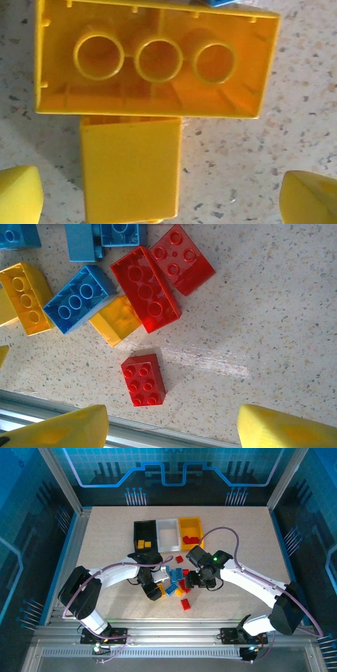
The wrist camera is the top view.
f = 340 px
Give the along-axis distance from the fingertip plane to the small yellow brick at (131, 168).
1.4 cm from the fingertips.

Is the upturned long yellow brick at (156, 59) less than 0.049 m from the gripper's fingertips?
Yes.

